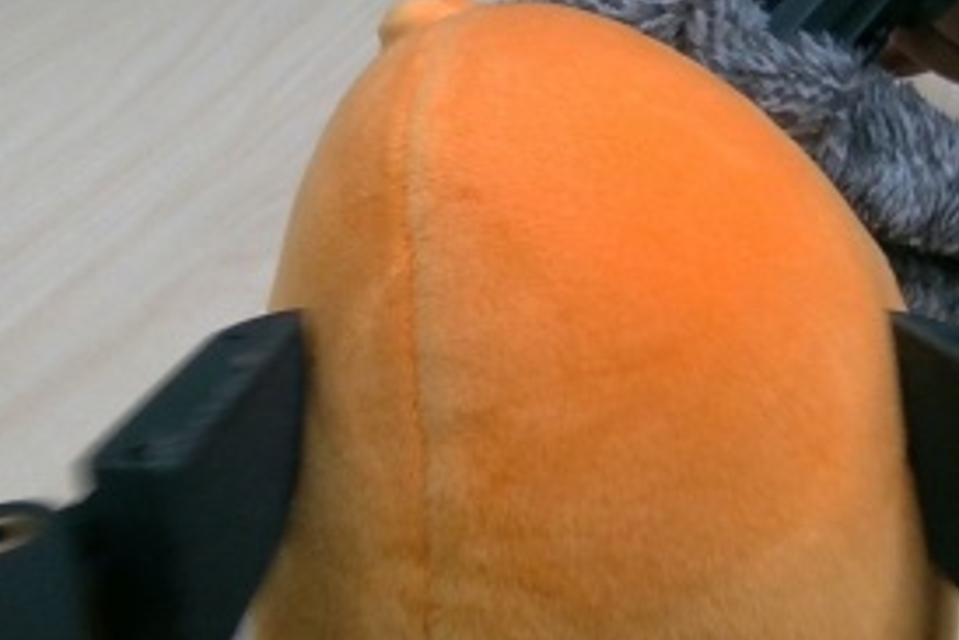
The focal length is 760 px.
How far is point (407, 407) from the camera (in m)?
0.079
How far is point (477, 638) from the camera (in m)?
0.074
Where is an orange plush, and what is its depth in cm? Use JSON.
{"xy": [607, 540], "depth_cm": 7.6}
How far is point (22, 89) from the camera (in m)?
0.301
